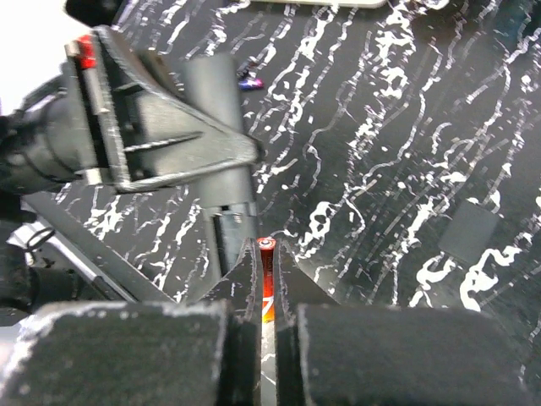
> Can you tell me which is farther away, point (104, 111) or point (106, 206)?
point (106, 206)
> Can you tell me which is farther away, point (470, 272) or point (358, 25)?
point (358, 25)
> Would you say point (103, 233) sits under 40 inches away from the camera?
yes
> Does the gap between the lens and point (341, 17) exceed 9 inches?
yes
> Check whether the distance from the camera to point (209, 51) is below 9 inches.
no
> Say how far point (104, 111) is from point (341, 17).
approx. 15.2 inches
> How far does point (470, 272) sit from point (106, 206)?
approx. 19.3 inches
